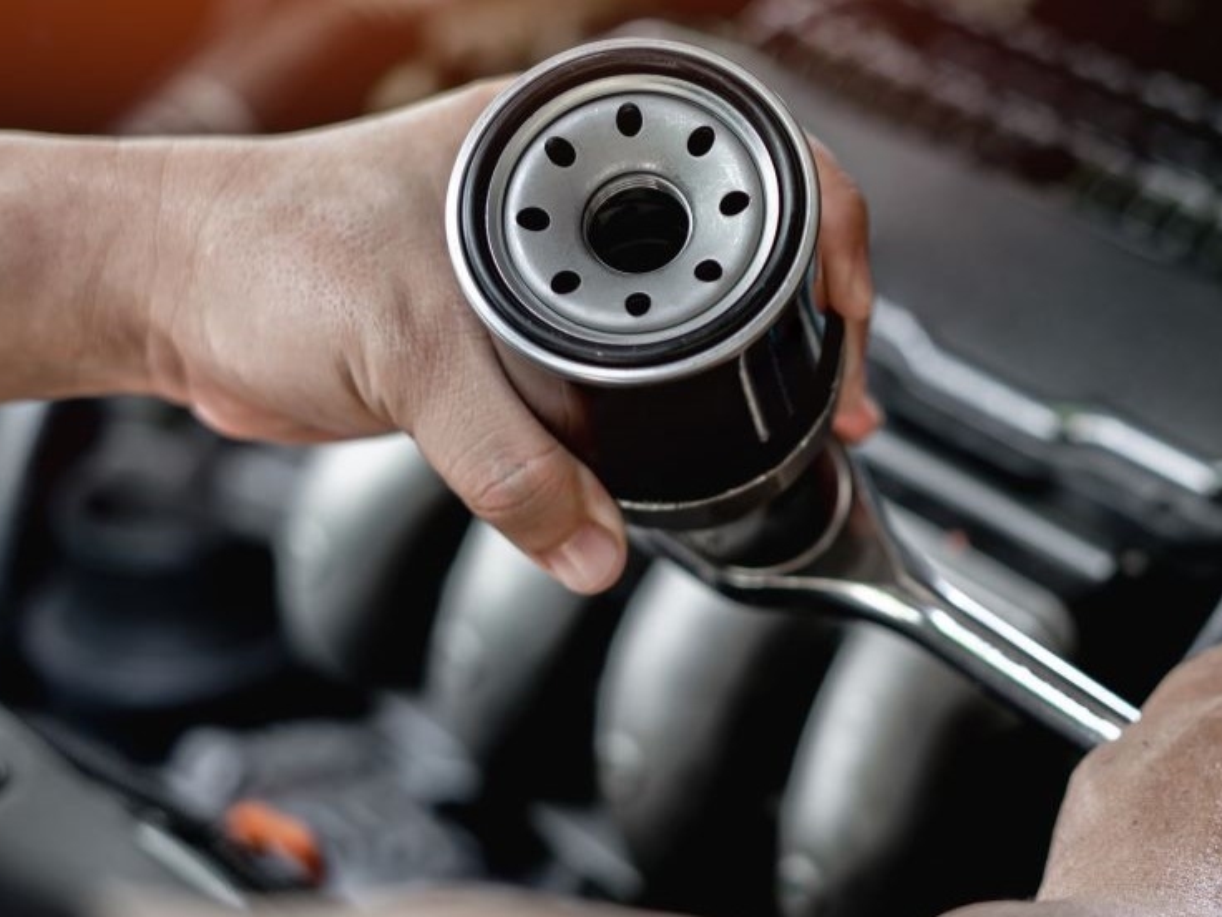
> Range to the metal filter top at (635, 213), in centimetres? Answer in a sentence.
From where the picture was taken, the metal filter top at (635, 213) is about 64.8 cm away.
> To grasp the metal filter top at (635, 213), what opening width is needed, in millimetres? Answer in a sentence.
The metal filter top at (635, 213) is approximately 78 mm in width.
